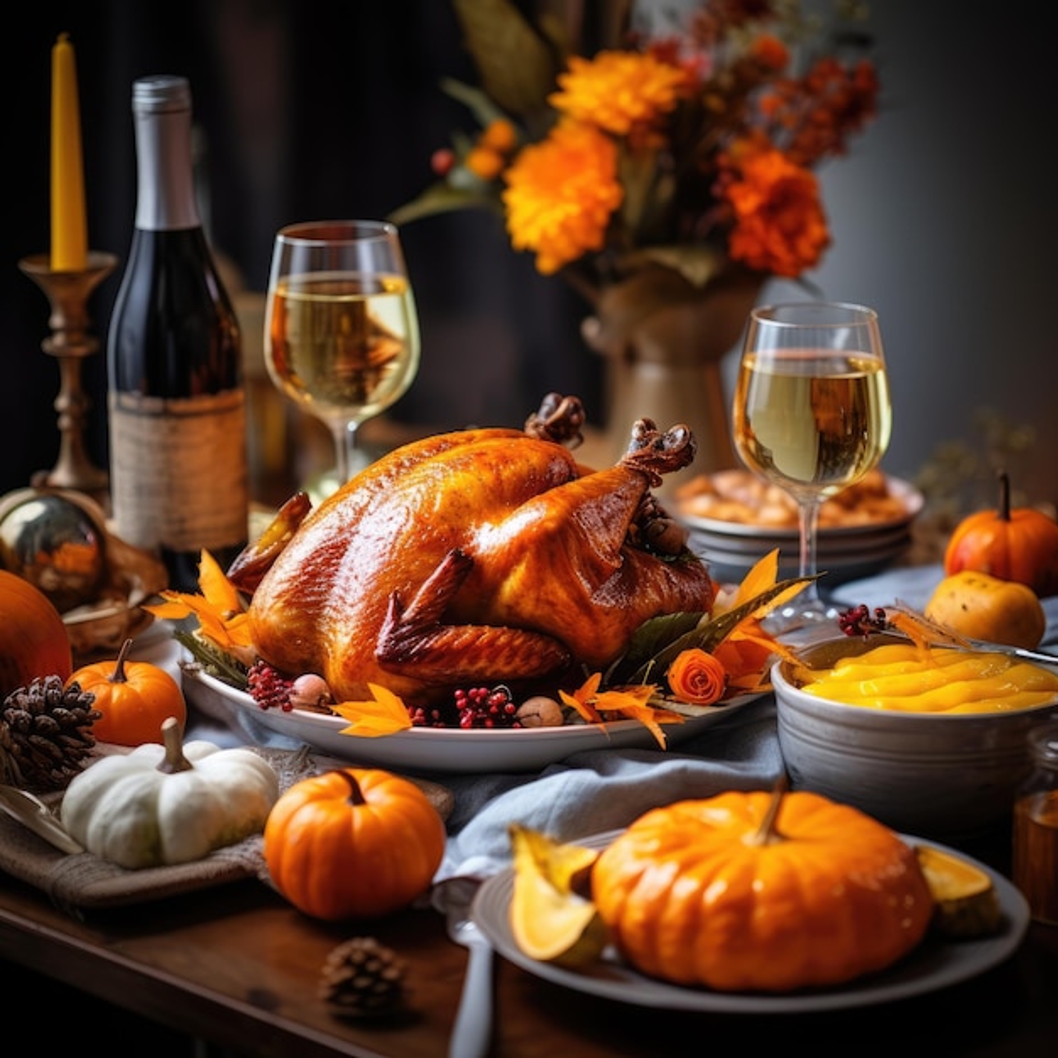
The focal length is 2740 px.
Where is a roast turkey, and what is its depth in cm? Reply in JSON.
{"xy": [475, 563], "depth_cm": 140.1}
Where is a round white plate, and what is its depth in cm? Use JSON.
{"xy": [428, 737], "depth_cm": 136.2}
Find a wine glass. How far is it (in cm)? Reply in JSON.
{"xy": [810, 416], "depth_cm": 156.2}
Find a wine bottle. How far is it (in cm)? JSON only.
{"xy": [173, 360], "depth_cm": 173.3}
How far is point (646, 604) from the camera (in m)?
1.43
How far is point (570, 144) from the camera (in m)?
1.90
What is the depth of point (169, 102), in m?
1.68
